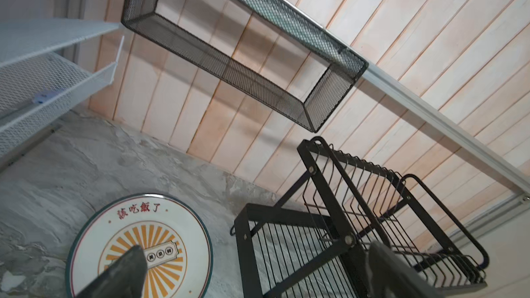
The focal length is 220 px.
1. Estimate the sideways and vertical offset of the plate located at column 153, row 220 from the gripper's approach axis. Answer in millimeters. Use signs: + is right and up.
[-176, -222]
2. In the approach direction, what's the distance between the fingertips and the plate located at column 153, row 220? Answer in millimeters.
222
